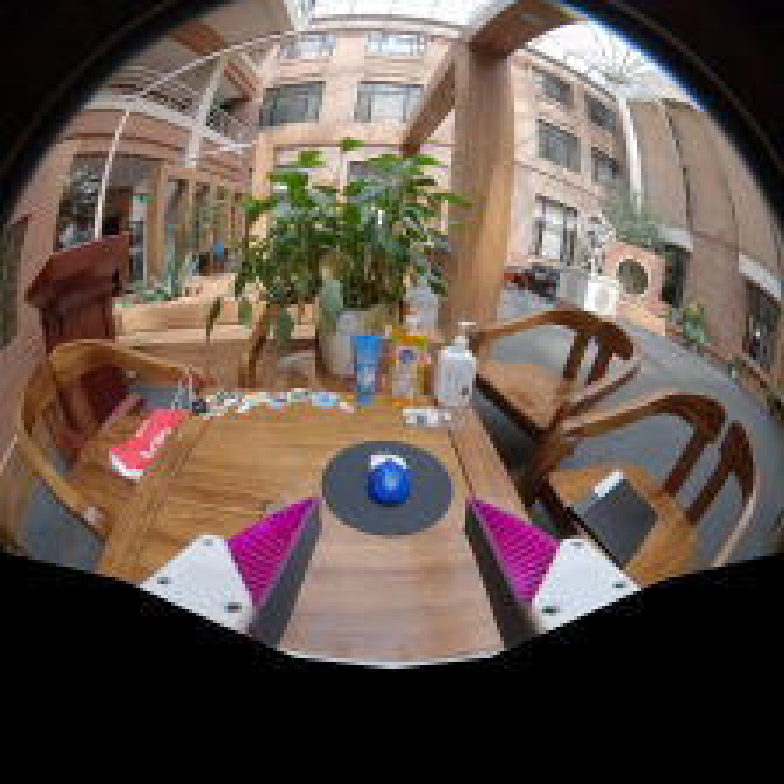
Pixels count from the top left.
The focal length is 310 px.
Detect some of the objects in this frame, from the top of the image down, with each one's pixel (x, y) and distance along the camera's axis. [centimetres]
- white statue: [600, 232], 430.2 cm
- green potted plant: [351, 253], 107.1 cm
- blue tube: [365, 348], 63.9 cm
- yellow liquid bottle: [407, 348], 63.3 cm
- white pump bottle: [456, 369], 66.6 cm
- wooden chair: [250, 369], 95.2 cm
- wooden chair: [537, 400], 111.9 cm
- round black mouse pad: [344, 477], 48.7 cm
- blue computer mouse: [386, 484], 43.4 cm
- black notebook: [610, 512], 58.8 cm

